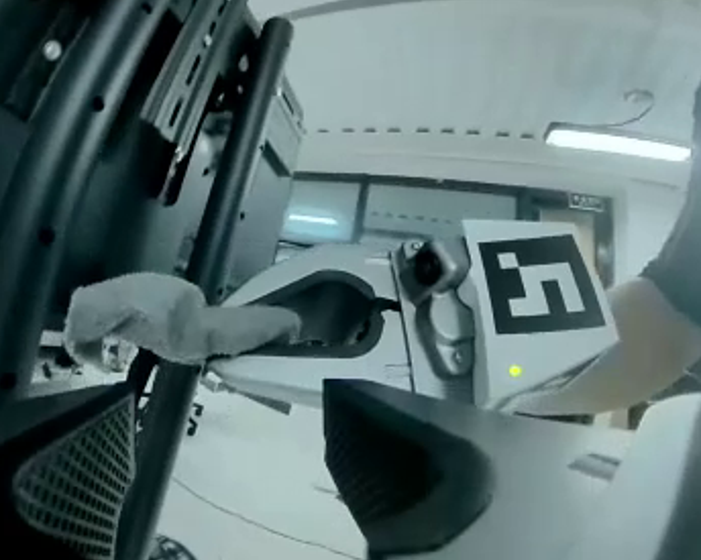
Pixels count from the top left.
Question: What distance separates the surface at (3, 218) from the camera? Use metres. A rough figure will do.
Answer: About 0.10 metres.

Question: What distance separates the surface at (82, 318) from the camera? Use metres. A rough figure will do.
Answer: About 0.10 metres.

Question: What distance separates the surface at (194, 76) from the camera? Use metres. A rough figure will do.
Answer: About 0.26 metres.

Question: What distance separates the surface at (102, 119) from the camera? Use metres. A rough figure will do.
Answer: About 0.13 metres.

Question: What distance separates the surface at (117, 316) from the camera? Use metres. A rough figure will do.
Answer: About 0.11 metres.

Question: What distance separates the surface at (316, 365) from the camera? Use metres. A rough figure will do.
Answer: About 0.15 metres.

